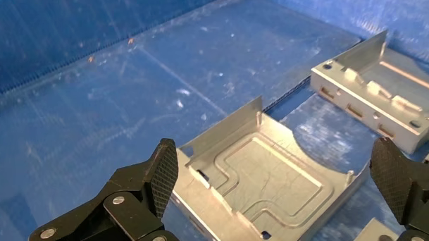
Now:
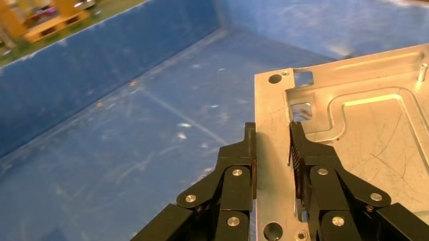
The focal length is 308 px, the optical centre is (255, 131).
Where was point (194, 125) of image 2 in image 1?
[194, 93]
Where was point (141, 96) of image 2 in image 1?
[138, 55]
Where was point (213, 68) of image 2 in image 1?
[224, 33]
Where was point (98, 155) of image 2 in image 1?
[81, 115]
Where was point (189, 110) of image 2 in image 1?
[191, 76]
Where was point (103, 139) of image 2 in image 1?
[90, 97]
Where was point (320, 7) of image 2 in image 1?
out of view
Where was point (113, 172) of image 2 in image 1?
[95, 137]
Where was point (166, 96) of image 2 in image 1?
[167, 58]
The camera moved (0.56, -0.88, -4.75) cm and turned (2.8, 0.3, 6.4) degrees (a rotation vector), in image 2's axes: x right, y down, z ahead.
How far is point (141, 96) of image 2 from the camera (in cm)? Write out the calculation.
In image 1: (138, 55)
Lens distortion: small
Without the rotation = (138, 55) rotated by (-2.8, -0.3, -6.4) degrees = (130, 84)
Parallax in y = 84 − 96 = -12 px
Pixels from centre = 84 − 131 = -47 px
Depth = (focal length × move down − pixels from centre × move ahead) / parallax = (308 × (-0.88) − (-47) × (-4.75)) / (-12) = (-271.04 − 223.25) / (-12) = -494.29 / (-12) = 41.2 cm
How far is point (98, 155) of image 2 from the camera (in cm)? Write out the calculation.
In image 1: (81, 115)
Lens distortion: small
Without the rotation = (81, 115) rotated by (-2.8, -0.3, -6.4) degrees = (79, 150)
Parallax in x = 79 − 98 = -19 px
Pixels from centre = 79 − 255 = -176 px
Depth = (focal length × move right − pixels from centre × move ahead) / parallax = (308 × 0.56 − (-176) × (-4.75)) / (-19) = (172.48 − 836) / (-19) = -663.52 / (-19) = 34.9 cm
